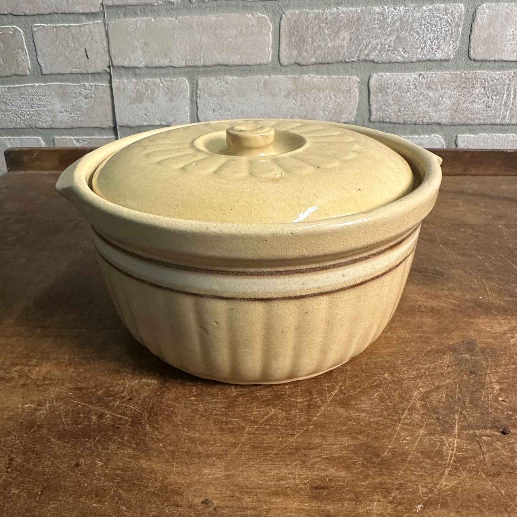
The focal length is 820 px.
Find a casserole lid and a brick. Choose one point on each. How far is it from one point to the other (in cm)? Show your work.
Casserole lid: at (254, 171), depth ≈ 49.1 cm
Brick: at (371, 34), depth ≈ 90.4 cm
Offset across the image ≈ 23.2 cm
Depth offset = 90.4 - 49.1 = 41.3 cm
Distance = √(offset across the image² + depth offset²) = √(23.2² + 41.3²) = 47.4 cm
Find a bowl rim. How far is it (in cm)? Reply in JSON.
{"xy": [255, 232], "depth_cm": 44.0}
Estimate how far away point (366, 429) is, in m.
0.500
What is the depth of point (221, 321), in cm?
48.1
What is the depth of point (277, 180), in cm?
47.9
